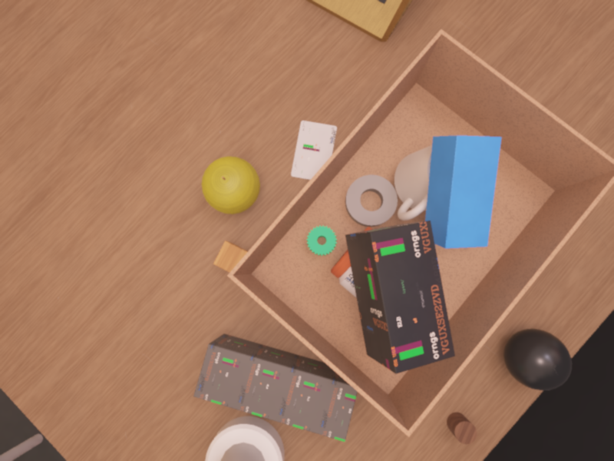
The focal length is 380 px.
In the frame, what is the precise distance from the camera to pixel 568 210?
1.493 feet

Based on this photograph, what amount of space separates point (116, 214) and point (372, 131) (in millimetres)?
393

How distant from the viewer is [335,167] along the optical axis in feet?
1.591

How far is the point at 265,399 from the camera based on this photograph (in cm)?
45.1

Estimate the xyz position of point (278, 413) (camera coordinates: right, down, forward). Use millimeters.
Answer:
(-33, 217, 448)

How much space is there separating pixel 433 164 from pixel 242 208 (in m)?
0.247

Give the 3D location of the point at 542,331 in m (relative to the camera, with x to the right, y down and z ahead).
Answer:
(0.297, 0.127, 0.477)

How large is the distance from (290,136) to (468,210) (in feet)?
0.913

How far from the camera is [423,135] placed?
552 millimetres

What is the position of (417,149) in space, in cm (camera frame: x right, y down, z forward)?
(16.0, -11.8, 55.1)

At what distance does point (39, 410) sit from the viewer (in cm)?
53.3

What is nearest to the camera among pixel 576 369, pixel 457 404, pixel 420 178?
pixel 420 178

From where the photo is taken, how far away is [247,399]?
1.480 ft

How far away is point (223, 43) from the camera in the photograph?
22.86 inches

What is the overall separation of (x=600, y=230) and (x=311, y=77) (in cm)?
46.9

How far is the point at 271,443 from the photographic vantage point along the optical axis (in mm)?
485

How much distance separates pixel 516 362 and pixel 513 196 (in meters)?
0.226

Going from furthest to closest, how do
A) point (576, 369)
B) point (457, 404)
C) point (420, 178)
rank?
point (576, 369)
point (457, 404)
point (420, 178)

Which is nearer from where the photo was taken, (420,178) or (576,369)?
(420,178)

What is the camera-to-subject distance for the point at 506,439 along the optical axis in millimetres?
865

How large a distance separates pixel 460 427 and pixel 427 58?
0.472 metres
